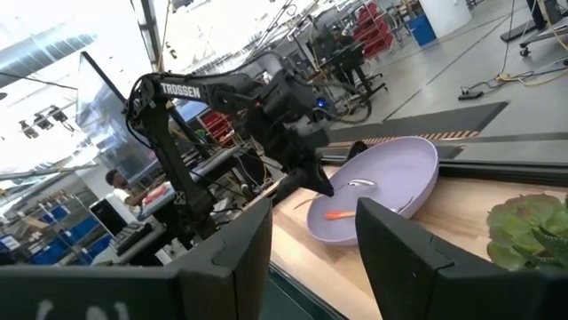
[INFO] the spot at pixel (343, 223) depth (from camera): 0.49 m
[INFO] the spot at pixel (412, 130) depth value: 3.10 m
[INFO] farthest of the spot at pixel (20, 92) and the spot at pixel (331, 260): the spot at pixel (20, 92)
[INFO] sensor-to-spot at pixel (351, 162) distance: 0.60 m
